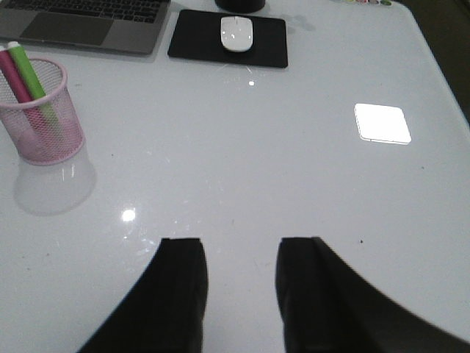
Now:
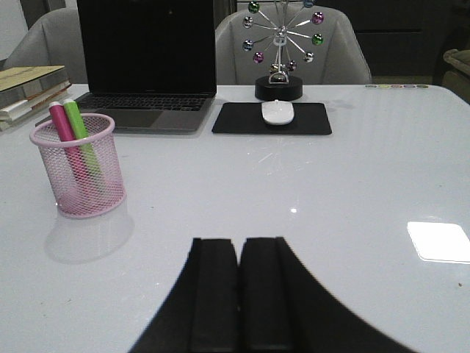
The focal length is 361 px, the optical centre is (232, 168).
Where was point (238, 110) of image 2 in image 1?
[195, 25]
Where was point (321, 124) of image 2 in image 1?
[279, 53]
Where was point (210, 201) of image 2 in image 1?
[168, 149]
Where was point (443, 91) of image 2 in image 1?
[402, 12]
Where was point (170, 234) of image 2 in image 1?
[132, 185]
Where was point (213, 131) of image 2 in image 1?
[169, 54]
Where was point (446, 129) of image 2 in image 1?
[394, 66]
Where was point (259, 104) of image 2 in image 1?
[218, 16]
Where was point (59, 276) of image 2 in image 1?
[33, 228]
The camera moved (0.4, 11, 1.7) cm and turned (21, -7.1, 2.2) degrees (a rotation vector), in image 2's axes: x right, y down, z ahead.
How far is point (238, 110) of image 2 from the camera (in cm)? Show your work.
Match in image 1: (195, 25)
Lens distortion: small
With the camera's turn undone = (195, 25) rotated by (-21, 7.1, -2.2) degrees = (239, 165)
Disparity in y = 165 − 110 = 55 px
Pixels from centre = 165 − 168 = -3 px
Depth = (focal length × move down − pixels from centre × move ahead) / disparity = (361 × 11 − (-3) × 1.7) / 55 = (3971 − (-5.1)) / 55 = 3976.1 / 55 = 72.3 cm
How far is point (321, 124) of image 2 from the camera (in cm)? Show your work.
Match in image 1: (279, 53)
Lens distortion: small
With the camera's turn undone = (279, 53) rotated by (-21, 7.1, -2.2) degrees = (321, 186)
Disparity in y = 186 − 124 = 62 px
Pixels from centre = 186 − 168 = 18 px
Depth = (focal length × move down − pixels from centre × move ahead) / disparity = (361 × 11 − 18 × 1.7) / 62 = (3971 − 30.6) / 62 = 3940.4 / 62 = 63.6 cm
